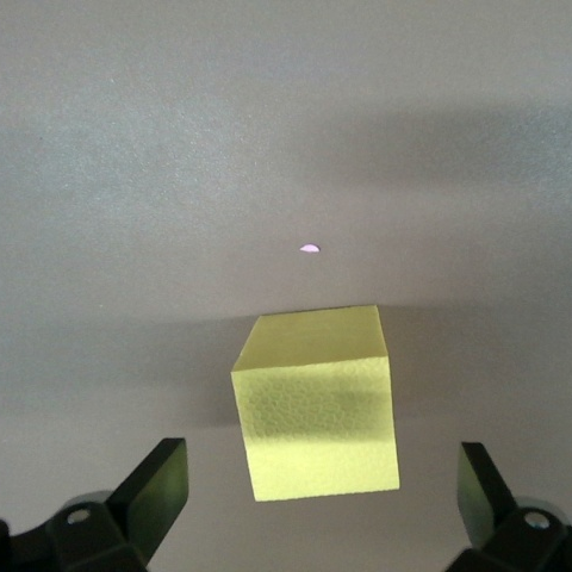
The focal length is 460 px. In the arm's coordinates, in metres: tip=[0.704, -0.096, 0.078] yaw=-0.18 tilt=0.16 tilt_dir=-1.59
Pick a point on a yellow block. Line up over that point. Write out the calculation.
Yellow block: pixel (310, 372)
Spot straight below the gripper: (325, 436)
Error right in the picture: about -0.005 m
Error up in the picture: about 0.029 m
Picture right, in the arm's axes = (cos(yaw), sin(yaw)) = (cos(-0.18), sin(-0.18)) = (0.984, -0.179)
Picture up, in the arm's axes = (-sin(yaw), cos(yaw)) = (0.179, 0.984)
Move = error right * picture right + error up * picture up = -0.005 * (0.984, -0.179) + 0.029 * (0.179, 0.984) = (0.000, 0.029) m
New position = tip + move = (0.704, -0.096) + (0.000, 0.029) = (0.704, -0.067) m
Distance to move = sqrt(0.000^2 + 0.029^2) = 0.029 m
Already lined up (within 0.02 m)? 0.029 >= 0.02, so no
